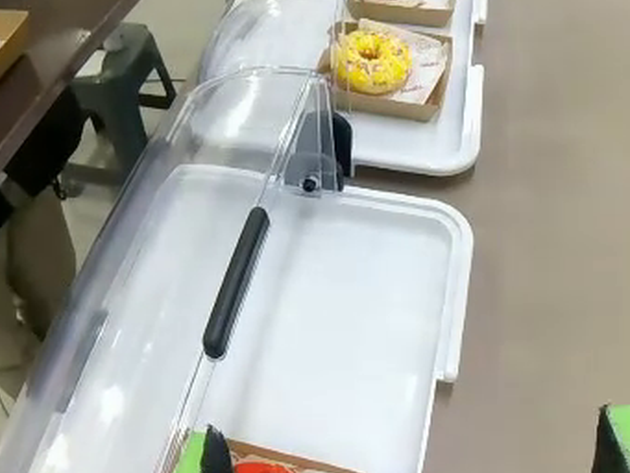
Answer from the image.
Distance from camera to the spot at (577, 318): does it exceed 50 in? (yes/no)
No
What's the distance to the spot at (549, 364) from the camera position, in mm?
538 mm
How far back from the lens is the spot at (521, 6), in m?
0.868 m
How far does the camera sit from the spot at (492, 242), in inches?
24.3 in
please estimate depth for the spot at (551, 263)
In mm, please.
602 mm
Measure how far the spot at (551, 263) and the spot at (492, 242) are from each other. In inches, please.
2.3 in
